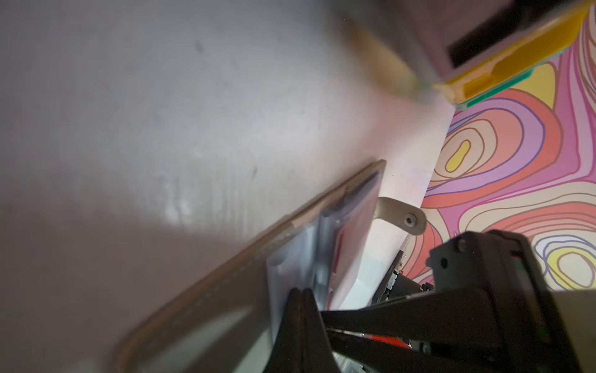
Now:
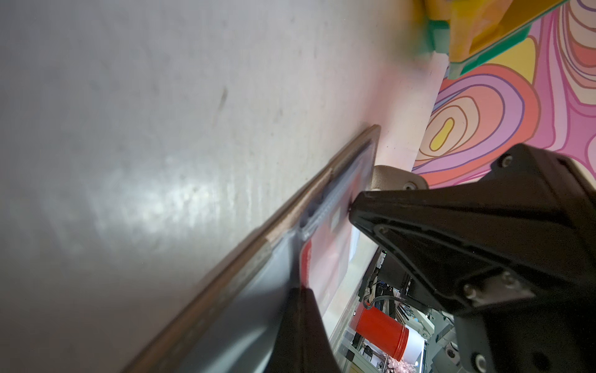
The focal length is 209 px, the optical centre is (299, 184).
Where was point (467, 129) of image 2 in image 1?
[484, 152]
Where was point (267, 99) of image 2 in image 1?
[282, 167]
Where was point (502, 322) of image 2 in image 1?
moved
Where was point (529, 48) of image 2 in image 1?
[548, 73]
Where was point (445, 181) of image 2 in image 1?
[461, 204]
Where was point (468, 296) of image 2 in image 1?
moved
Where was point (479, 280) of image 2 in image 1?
moved
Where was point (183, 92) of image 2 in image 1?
[231, 176]
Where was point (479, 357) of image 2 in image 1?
moved
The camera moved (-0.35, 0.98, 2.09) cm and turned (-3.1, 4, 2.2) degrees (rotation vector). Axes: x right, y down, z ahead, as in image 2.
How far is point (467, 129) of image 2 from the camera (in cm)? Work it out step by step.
Same point in image 1: (484, 152)
Lens distortion: small
Corrected for the turn = (484, 152) rotated by (3.1, -4, -2.2) degrees = (460, 136)
Shift in x = 460 − 467 = -7 px, too small to triangulate
Depth by eye ≈ 57.7 cm
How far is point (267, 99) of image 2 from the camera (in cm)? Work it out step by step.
Same point in image 1: (282, 167)
Lens distortion: small
Corrected for the turn = (282, 167) rotated by (3.1, -4, -2.2) degrees = (266, 156)
Shift in y = 156 − 99 = 57 px
Pixels from centre = 156 − 184 = -28 px
Depth = (focal length × move down − pixels from centre × move ahead) / shift = (209 × 0.98 − (-28) × 2.09) / 57 = (204.82 − (-58.52)) / 57 = 263.34 / 57 = 4.6 cm
